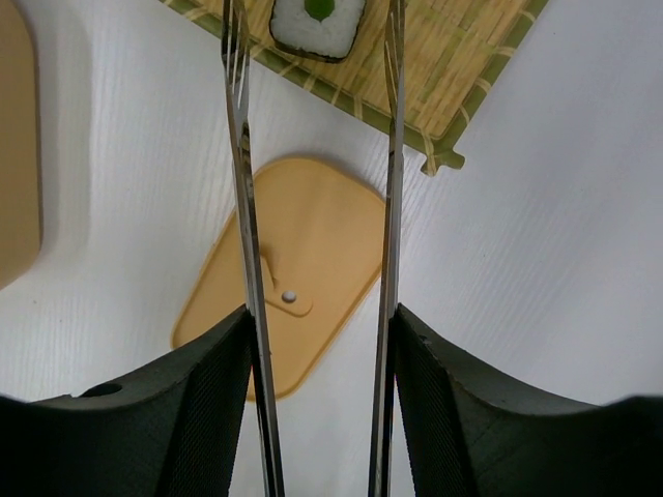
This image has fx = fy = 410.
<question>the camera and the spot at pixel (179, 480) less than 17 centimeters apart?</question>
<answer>Yep.</answer>
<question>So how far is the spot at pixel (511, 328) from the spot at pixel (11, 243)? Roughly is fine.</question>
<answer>33 centimeters.</answer>
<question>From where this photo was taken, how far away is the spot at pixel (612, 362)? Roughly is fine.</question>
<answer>30 centimeters.</answer>
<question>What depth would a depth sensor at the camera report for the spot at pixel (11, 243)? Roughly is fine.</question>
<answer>23 centimeters.</answer>
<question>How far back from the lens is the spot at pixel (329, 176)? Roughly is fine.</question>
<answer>24 centimeters.</answer>
